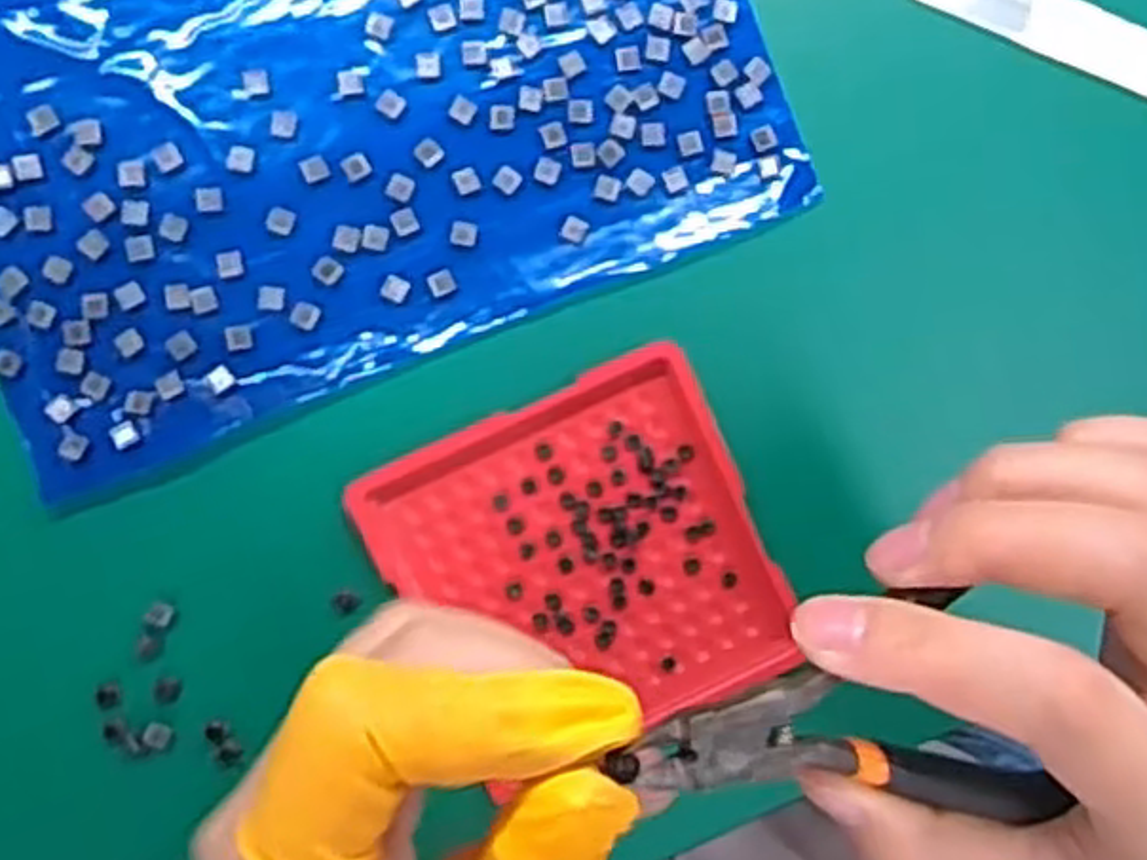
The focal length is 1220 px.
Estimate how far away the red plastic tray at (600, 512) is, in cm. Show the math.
Opposite edges: (378, 576), (718, 424)
True size: about 10.6 cm
Size in the image = sqrt((718 - 378)^2 + (576 - 424)^2) = 372 px
Depth = focal length * true size / size in the image = 1220 * 10.6 / 372 = 34.8 cm
